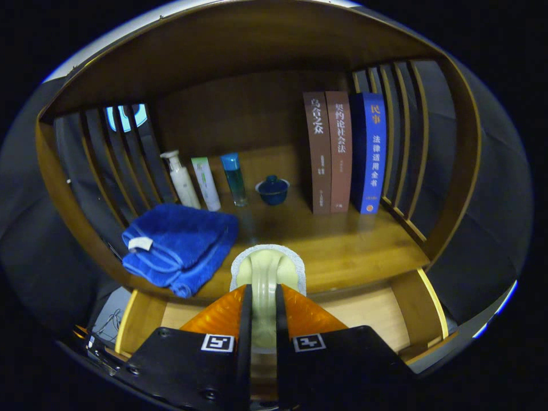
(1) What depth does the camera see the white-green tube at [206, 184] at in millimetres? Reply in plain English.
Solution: I'd estimate 403 mm.
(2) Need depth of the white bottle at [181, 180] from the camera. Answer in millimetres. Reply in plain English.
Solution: About 394 mm from the camera.
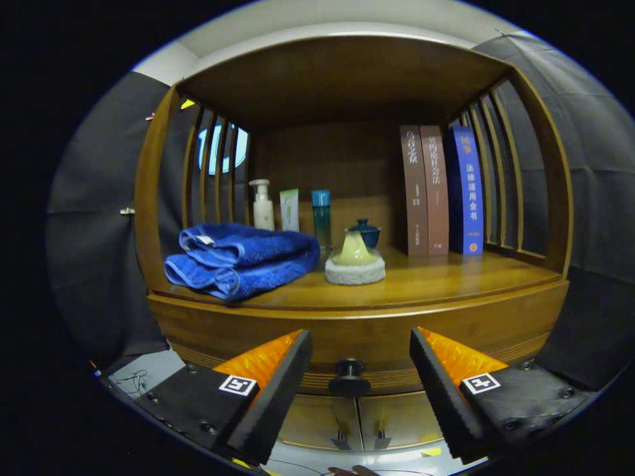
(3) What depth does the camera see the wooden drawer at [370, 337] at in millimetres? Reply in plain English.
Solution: I'd estimate 158 mm.
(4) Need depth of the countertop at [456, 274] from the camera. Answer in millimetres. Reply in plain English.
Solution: About 216 mm from the camera.
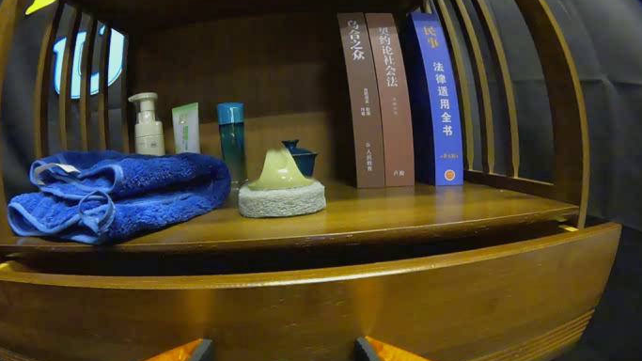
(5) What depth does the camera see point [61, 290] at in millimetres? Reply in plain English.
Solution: I'd estimate 106 mm.
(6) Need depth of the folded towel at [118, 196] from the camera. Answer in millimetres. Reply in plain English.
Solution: About 192 mm from the camera.
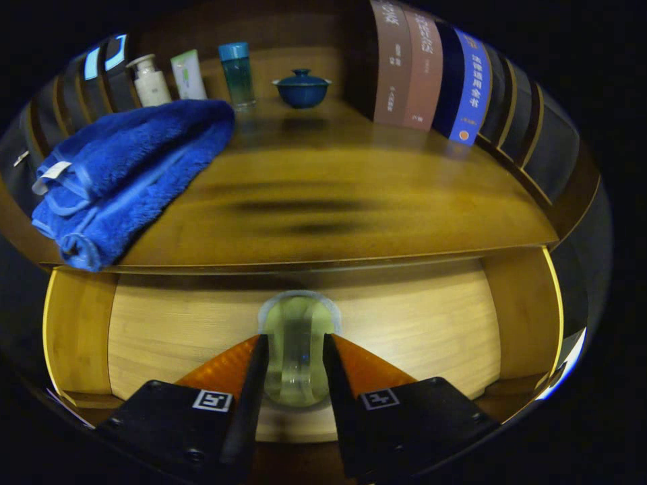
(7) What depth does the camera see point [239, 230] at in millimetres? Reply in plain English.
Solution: I'd estimate 112 mm.
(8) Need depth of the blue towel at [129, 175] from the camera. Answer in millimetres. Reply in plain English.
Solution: About 90 mm from the camera.
